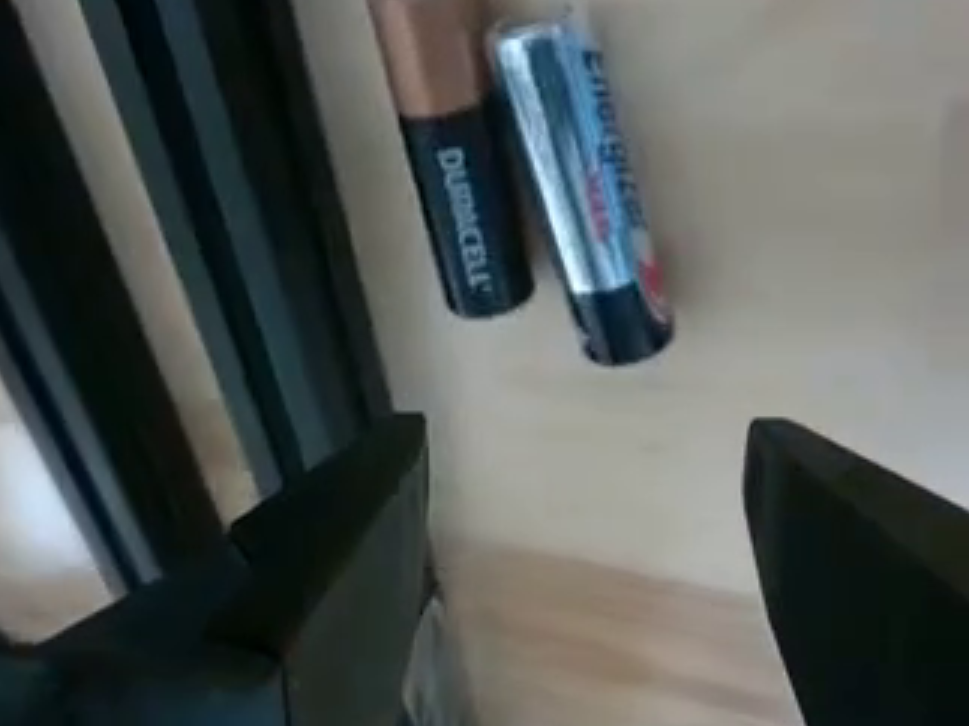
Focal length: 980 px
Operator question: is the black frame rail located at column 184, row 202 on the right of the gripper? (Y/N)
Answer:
N
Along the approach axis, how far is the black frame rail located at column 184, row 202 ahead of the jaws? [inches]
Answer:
About 2.0 in, forward only.
